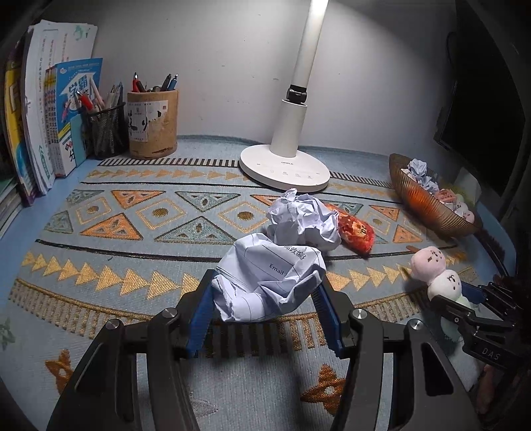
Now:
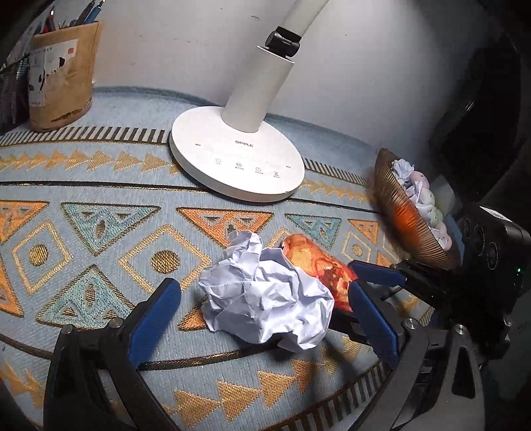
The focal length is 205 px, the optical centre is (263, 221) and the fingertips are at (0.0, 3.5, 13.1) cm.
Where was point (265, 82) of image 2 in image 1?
[291, 122]
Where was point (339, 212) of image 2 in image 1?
[361, 200]
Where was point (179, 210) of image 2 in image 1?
[251, 195]
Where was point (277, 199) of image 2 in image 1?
[311, 190]
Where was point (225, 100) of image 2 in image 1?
[270, 140]
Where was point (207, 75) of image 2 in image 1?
[254, 124]
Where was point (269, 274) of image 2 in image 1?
[301, 200]
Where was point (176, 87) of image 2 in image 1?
[235, 134]
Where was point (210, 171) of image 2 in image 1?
[267, 175]
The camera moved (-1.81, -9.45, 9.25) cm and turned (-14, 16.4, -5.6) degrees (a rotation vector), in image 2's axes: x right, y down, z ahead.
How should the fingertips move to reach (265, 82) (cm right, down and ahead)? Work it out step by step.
Match in image 1: (291, 122)
Lens distortion: too large to triangulate
Depth by eye ≈ 18.0 cm
Right of the camera ≈ 0.2 cm
Down from the camera ≈ -14.8 cm
From the fingertips = (right, down, depth) - fingertips = (0.2, -14.8, 18.0) - (0.0, 3.5, 13.1) = (0.2, -18.3, 4.9) cm
Would closing now pinch that exact spot? no
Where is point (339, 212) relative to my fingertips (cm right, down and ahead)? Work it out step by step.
Match in image 1: (361, 200)
Lens distortion: small
With the camera's turn undone = (361, 200) rotated by (14, -16.4, 5.6) degrees = (303, 158)
Disparity in y = 158 - 212 = -54 px
Pixels from centre = 158 - 221 = -63 px
Depth = (focal length * move down - pixels from centre * move ahead) / disparity = (205 * (-9.45) - (-63) * 9.25) / (-54) = (-1937.25 - (-582.75)) / (-54) = -1354.5 / (-54) = 25.1 cm
Right of the camera ≈ 9.8 cm
Down from the camera ≈ -1.2 cm
From the fingertips = (right, down, depth) - fingertips = (9.8, -1.2, 25.1) - (0.0, 3.5, 13.1) = (9.8, -4.7, 12.0) cm
Would closing now pinch that exact spot? no
